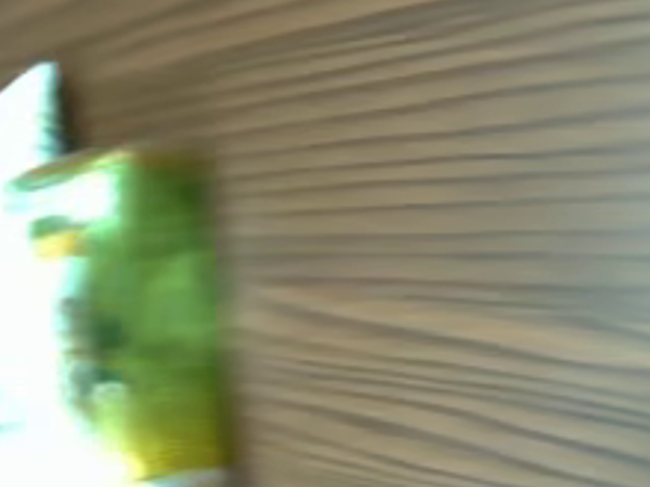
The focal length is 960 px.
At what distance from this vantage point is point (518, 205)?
0.280 metres

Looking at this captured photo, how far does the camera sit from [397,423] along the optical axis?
30.3cm

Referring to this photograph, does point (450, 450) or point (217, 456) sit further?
point (217, 456)

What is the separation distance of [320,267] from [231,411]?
0.062m

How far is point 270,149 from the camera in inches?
12.94

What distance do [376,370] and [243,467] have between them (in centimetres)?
6.5

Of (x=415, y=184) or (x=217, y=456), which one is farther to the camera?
(x=217, y=456)

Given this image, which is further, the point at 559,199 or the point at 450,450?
the point at 450,450

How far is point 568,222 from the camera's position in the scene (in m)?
0.272

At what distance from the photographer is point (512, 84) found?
28.1 centimetres

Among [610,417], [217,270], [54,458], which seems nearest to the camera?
[610,417]

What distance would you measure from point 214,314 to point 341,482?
7.2cm

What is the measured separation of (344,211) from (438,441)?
7.9 cm

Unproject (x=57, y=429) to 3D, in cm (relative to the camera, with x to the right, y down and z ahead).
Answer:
(-8.3, 5.9, 31.0)

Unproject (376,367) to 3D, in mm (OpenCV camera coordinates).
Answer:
(17, 39, 307)

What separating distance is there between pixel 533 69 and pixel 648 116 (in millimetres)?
37

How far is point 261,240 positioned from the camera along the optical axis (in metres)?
0.331

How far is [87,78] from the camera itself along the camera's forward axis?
1.229ft

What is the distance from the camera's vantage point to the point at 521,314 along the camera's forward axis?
0.280m

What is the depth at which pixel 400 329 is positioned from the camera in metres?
0.302

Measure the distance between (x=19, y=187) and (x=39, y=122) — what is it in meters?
0.040

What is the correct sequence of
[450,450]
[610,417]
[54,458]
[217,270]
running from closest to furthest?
[610,417] → [450,450] → [54,458] → [217,270]

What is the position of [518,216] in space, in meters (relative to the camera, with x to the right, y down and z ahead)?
(0.058, -0.008, 0.280)
